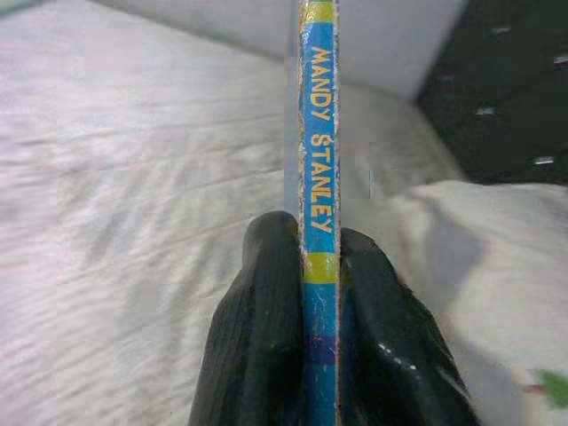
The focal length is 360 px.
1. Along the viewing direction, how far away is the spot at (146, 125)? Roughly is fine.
approximately 0.72 metres
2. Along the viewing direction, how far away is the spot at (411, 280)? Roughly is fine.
approximately 0.62 metres
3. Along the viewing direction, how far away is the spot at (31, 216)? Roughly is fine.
approximately 0.48 metres
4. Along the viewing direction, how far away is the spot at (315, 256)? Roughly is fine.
approximately 0.07 metres
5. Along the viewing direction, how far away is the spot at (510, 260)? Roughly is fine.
approximately 0.49 metres
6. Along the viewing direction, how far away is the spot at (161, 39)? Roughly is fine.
approximately 1.08 metres
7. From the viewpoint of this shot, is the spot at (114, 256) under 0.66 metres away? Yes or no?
yes
